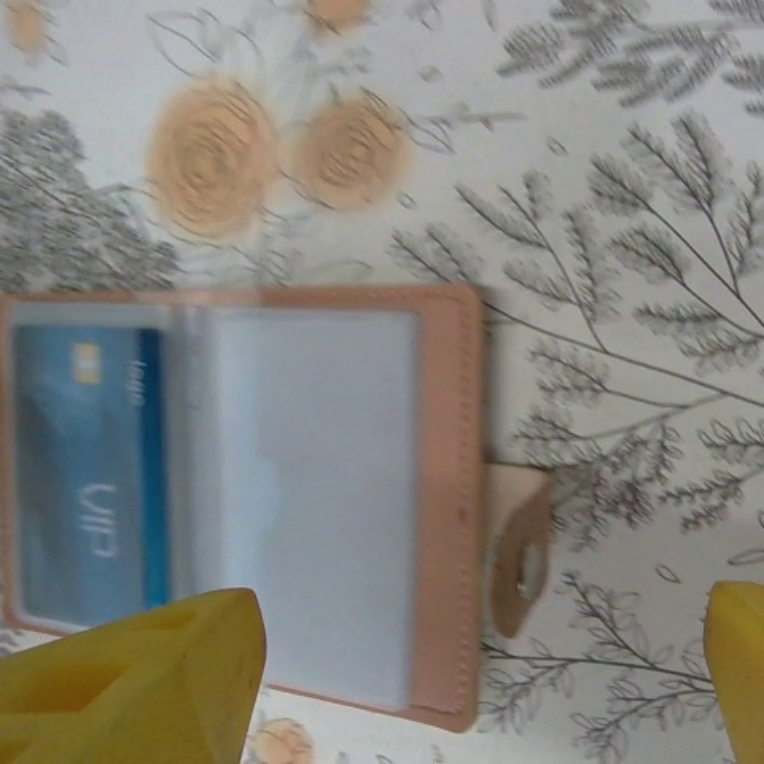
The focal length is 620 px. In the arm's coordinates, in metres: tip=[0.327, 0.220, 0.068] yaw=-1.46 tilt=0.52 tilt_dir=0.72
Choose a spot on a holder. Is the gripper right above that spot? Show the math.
Holder: at (451, 510)
Going straight down, the gripper lands at: (551, 532)
Error right in the image ≈ -0.022 m
Error up in the image ≈ 0.005 m
Image right, in the arm's axes = (cos(yaw), sin(yaw)) = (cos(-1.46), sin(-1.46)) = (0.111, -0.994)
Image up, in the arm's axes = (-sin(yaw), cos(yaw)) = (0.994, 0.111)
Move = error right * image right + error up * image up = -0.022 * (0.111, -0.994) + 0.005 * (0.994, 0.111) = (0.003, 0.022) m
Target = tip + move = (0.327, 0.220) + (0.003, 0.022) = (0.330, 0.242) m
Length of the move = sqrt(0.003^2 + 0.022^2) = 0.022 m
Lined up (within 0.02 m)? 0.022 >= 0.02, so no
